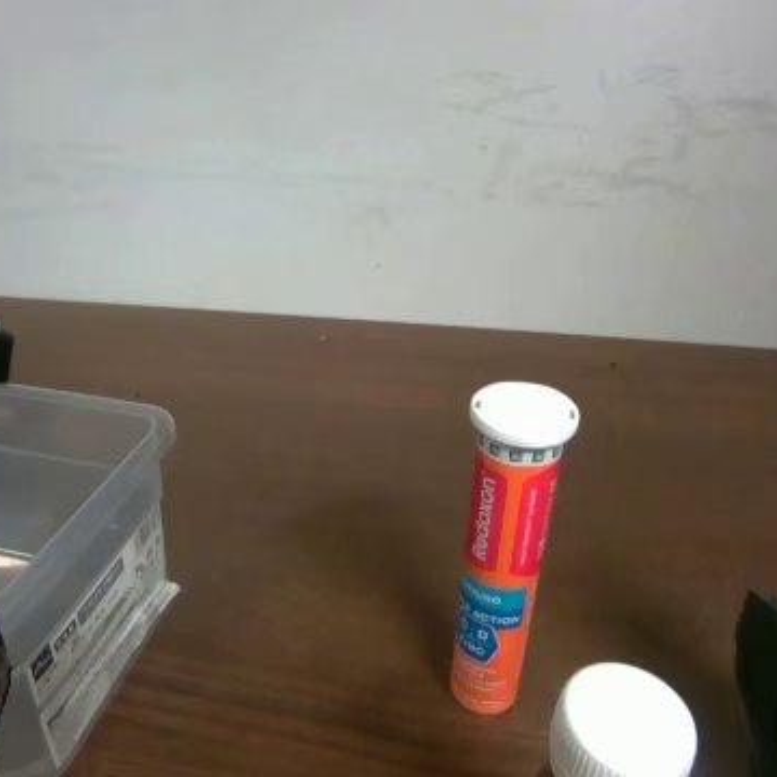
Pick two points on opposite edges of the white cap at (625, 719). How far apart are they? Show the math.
Actual size ≈ 3.0 cm
Endpoints: (551, 719), (691, 719)
Size in pixels = 691 − 551 = 140 px
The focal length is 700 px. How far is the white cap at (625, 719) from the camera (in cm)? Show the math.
Distance from the camera = focal length × actual size / size in pixels = 700 × 3.0 / 140 = 15.0 cm
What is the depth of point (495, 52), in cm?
50.6
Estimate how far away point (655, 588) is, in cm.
34.0
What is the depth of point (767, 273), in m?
0.545
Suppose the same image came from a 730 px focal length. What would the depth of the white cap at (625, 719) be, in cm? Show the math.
Distance from the camera = focal length × actual size / size in pixels = 730 × 3.0 / 140 = 15.6 cm
